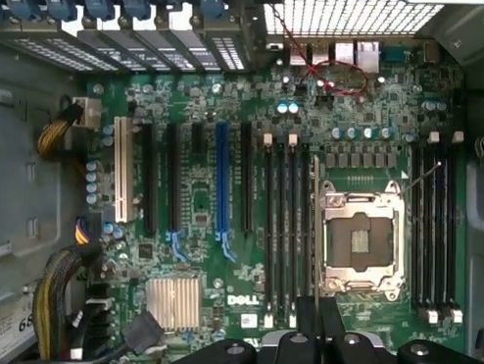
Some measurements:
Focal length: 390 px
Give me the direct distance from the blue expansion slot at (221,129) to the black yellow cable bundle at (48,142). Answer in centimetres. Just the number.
12.5
